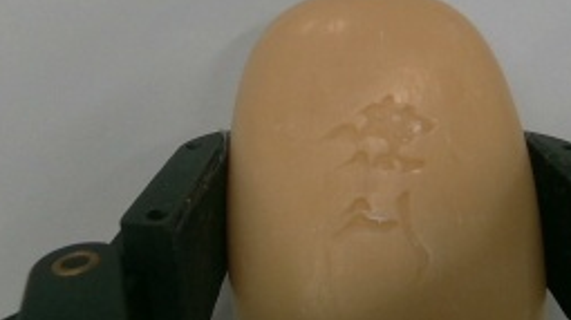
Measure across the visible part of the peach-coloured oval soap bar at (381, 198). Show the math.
True size ≈ 5.2 cm
Edges: (229, 198), (534, 198)
Size in pixels = 534 - 229 = 305 px
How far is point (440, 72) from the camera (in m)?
0.08
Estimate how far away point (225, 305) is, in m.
0.09
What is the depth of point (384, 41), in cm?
8.6
